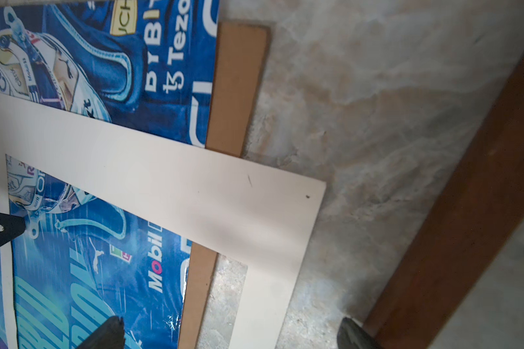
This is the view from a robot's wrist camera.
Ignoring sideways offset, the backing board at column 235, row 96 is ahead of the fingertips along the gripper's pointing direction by 2.3in.
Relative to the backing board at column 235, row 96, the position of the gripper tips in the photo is lower.
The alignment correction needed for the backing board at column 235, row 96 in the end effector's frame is 0.1in right and 3.3in up.
